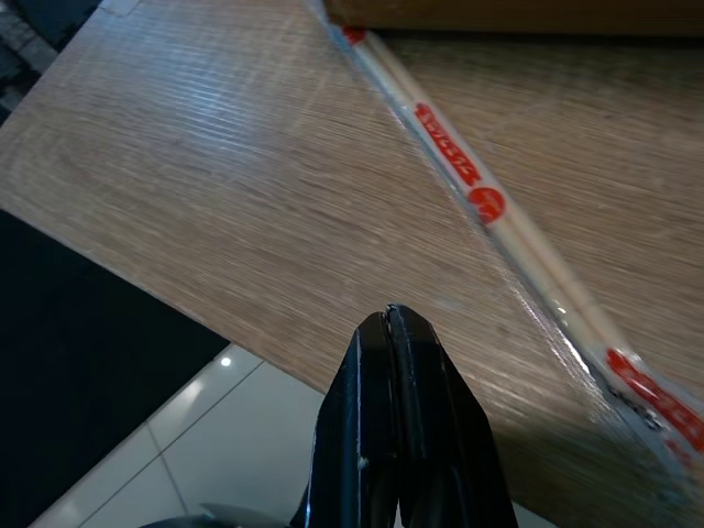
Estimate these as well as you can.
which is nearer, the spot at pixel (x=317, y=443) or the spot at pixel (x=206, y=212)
spot at pixel (x=317, y=443)
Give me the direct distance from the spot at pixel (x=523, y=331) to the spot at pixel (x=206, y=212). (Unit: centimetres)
10.6
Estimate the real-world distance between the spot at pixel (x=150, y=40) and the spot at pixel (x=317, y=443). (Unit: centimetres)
22.8
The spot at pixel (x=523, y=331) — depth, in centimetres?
11.1
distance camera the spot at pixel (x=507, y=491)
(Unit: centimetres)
6.5
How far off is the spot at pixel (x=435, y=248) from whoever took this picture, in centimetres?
12.8
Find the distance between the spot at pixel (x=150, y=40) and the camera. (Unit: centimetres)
22.5
